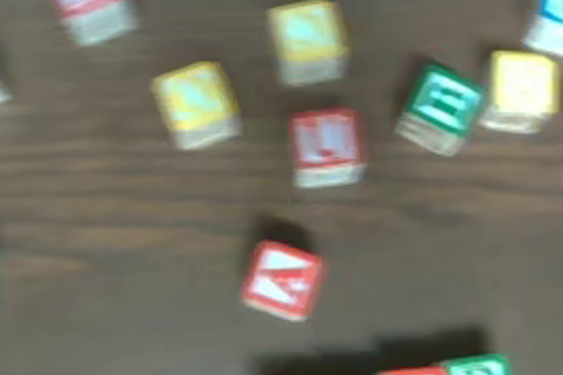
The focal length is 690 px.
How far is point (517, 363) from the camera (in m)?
0.358
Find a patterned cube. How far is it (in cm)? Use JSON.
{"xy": [191, 90], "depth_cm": 34.1}
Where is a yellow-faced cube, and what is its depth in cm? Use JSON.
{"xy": [310, 45], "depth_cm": 34.9}
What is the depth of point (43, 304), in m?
0.347
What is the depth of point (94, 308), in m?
0.348
